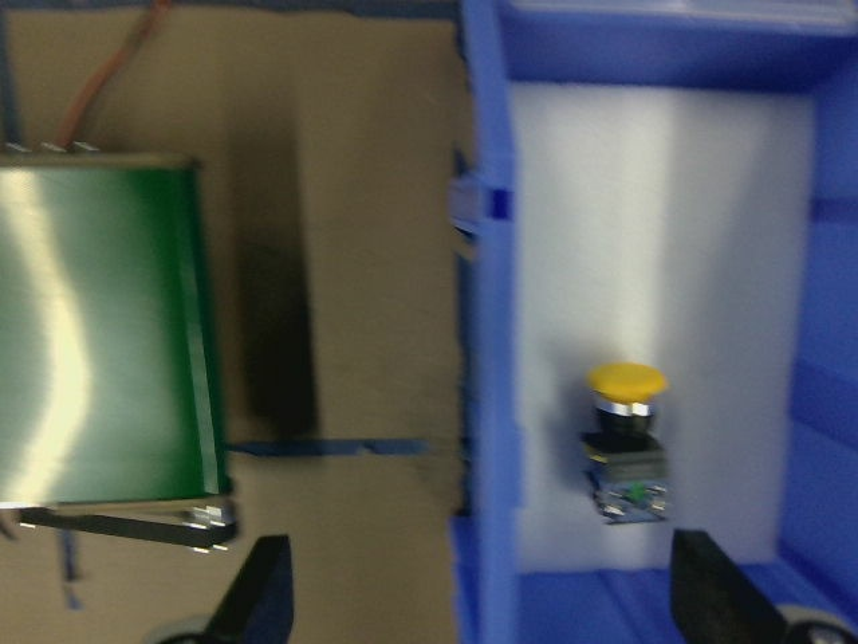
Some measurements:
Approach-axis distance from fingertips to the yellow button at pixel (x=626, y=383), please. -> The yellow button at pixel (x=626, y=383) is 17.9 centimeters ahead.
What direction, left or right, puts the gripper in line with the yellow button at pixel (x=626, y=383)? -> Right, that's it.
